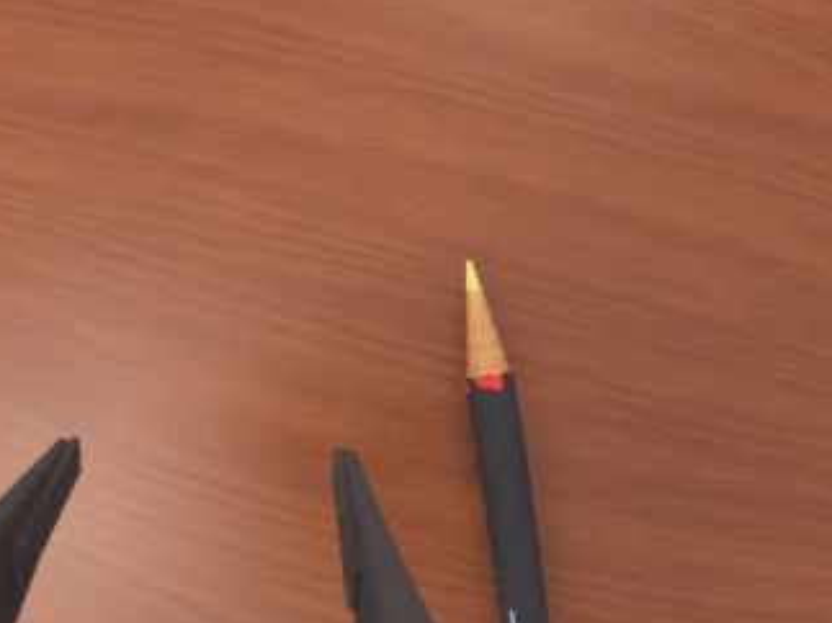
(1) hmm, the pen... left of my hand or right? Answer in JSON.
Solution: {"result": "right"}
(2) How far in the gripper's pointing direction does the pen lie beyond the fingertips? Measure in metres. Answer in JSON.
Solution: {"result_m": 0.031}
(3) Before approaching the spot at pixel (614, 572), how far must I move horizontally and vertically to be lined up? Measure in metres. Answer in JSON. Use signs: + is left and up.
Solution: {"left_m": -0.084, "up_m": -0.047}
(4) Measured only along the gripper's pointing direction, how far away from the fingertips is the spot at pixel (614, 572)? Measure in metres. Answer in JSON.
Solution: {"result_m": 0.032}
(5) How much do I need to move up or down, in my own frame, to center the gripper on the pen? Measure in metres. Answer in JSON. Positive means up.
Solution: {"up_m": -0.027}
